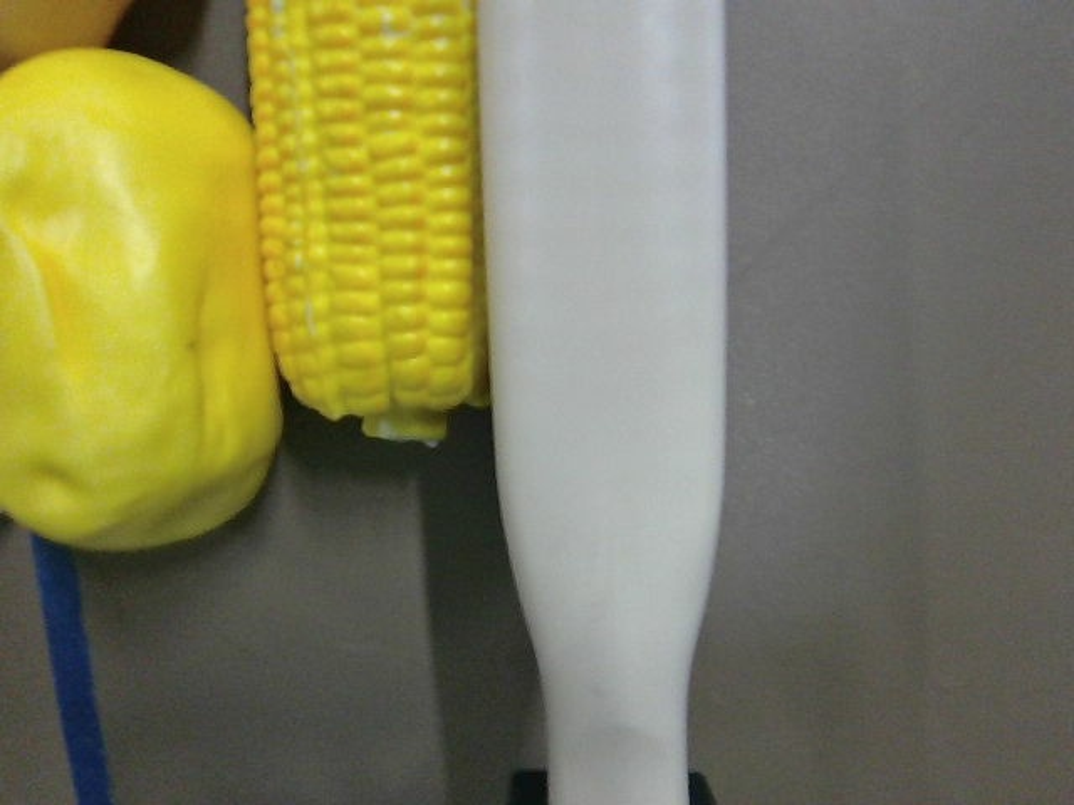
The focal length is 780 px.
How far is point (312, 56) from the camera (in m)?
0.135
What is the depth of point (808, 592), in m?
0.206
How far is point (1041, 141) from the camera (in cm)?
18.5
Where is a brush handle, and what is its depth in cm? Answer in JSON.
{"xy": [601, 91], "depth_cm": 10.3}
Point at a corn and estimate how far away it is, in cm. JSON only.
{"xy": [363, 91], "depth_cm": 13.4}
